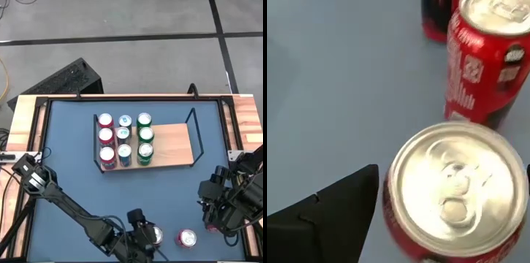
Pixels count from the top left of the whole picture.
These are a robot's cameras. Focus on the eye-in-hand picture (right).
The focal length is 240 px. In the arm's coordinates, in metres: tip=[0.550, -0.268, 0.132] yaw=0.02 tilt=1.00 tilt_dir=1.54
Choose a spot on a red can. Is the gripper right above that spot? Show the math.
Red can: pixel (452, 191)
Where the gripper would land: (453, 175)
Offset right in the picture ≈ -0.003 m
Offset up in the picture ≈ -0.013 m
Picture right, in the arm's axes = (cos(yaw), sin(yaw)) = (cos(0.02), sin(0.02)) = (1.000, 0.020)
Picture up, in the arm's axes = (-sin(yaw), cos(yaw)) = (-0.020, 1.000)
Move = offset right × picture right + offset up × picture up = -0.003 × (1.000, 0.020) + (-0.013) × (-0.020, 1.000) = (-0.003, -0.013) m
New position = tip + move = (0.550, -0.268) + (-0.003, -0.013) = (0.547, -0.281) m
Distance to move = √((-0.003)² + (-0.013)²) = 0.013 m
Lined up (within 0.02 m)? 0.013 < 0.02, so yes
